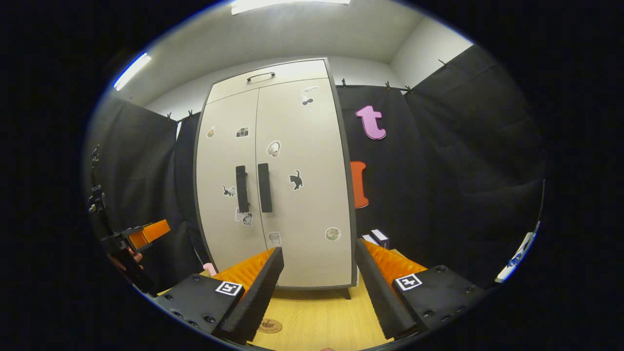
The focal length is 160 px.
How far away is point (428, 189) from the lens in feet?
2.928

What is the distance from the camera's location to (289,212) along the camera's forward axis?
0.410m

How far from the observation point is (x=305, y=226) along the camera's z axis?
408 mm

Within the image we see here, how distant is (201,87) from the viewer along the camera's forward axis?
0.979m

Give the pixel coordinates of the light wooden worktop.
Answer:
[317, 321]

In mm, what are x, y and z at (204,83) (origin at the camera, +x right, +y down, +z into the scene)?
(-1118, -1124, 1009)

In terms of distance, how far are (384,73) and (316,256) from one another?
6.921ft

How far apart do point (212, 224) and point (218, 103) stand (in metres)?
0.491

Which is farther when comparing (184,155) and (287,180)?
(184,155)

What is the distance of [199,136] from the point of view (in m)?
0.430

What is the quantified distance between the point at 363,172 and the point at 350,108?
0.515 meters

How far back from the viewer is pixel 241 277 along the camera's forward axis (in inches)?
3.16

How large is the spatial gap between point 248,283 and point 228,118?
530 millimetres

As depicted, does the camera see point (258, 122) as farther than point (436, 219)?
No

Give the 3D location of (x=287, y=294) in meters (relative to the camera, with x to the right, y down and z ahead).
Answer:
(-0.123, 0.633, 0.551)

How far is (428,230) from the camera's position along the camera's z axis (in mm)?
883

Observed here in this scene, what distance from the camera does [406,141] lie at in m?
0.916
